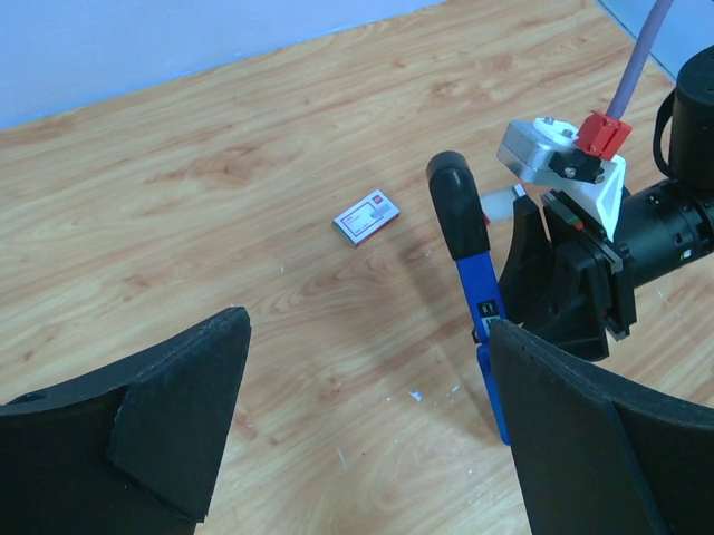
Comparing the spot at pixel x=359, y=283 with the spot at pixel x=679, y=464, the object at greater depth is the spot at pixel x=359, y=283.
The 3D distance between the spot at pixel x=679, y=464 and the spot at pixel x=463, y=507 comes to 39.7 centimeters.
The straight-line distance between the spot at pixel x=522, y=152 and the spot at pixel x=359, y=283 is 26.2 centimeters.
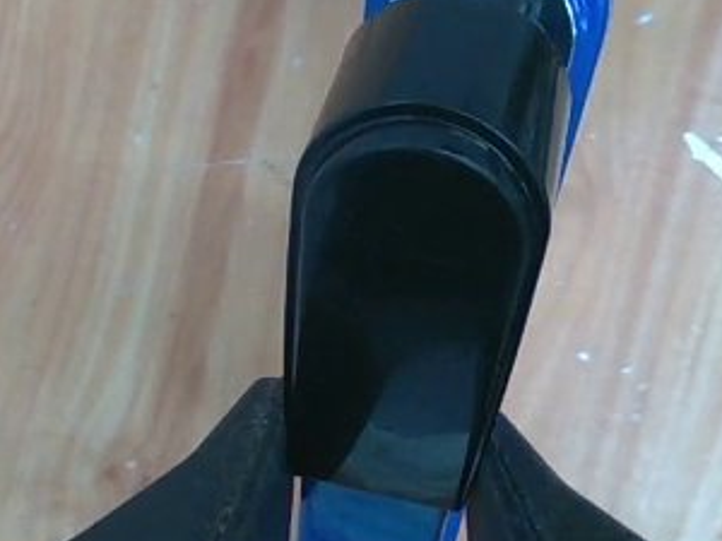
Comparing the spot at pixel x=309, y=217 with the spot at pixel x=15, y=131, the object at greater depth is the spot at pixel x=15, y=131.
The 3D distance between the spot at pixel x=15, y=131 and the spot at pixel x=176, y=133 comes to 5.2 centimeters.
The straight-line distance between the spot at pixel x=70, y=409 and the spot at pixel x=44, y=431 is 1.1 centimeters.
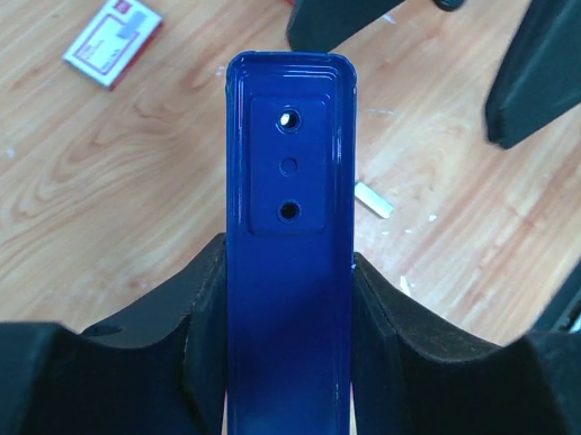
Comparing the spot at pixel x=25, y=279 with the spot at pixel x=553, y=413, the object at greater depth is the spot at pixel x=25, y=279.
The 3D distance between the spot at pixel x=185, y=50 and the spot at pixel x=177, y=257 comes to 16.5 centimeters.
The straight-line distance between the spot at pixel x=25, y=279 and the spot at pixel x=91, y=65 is 16.2 centimeters.
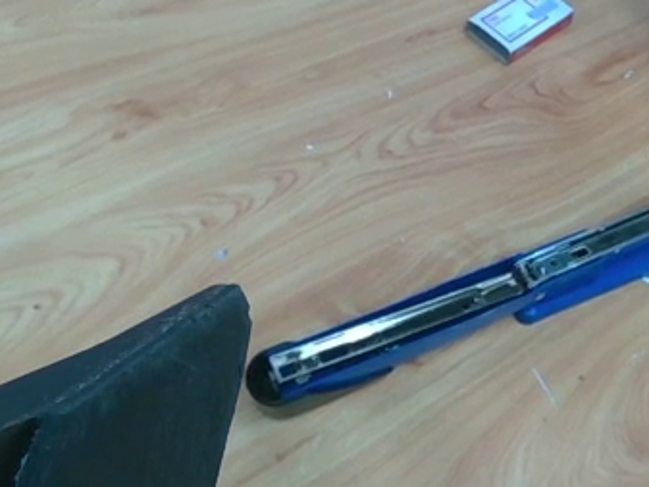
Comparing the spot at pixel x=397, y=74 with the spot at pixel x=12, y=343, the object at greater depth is the spot at pixel x=397, y=74.
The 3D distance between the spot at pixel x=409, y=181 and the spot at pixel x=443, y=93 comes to 7.3 centimeters.
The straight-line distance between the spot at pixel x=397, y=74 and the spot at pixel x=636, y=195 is 16.5 centimeters.
